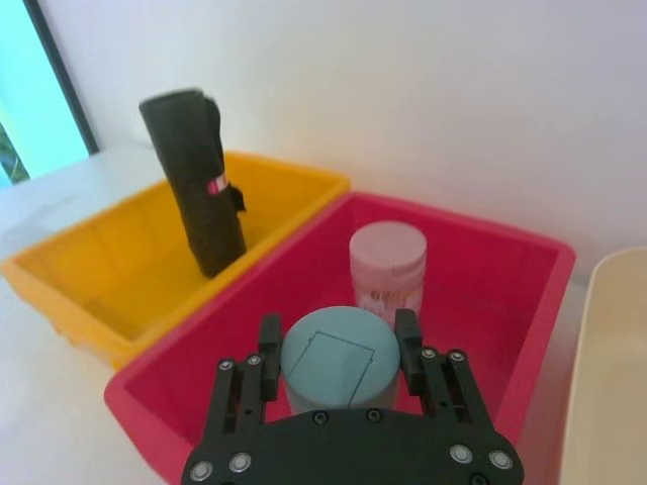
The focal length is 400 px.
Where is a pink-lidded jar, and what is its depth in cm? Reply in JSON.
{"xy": [387, 248], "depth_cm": 25.0}
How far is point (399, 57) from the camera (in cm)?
32.6
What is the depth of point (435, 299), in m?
0.318
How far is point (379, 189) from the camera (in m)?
0.411
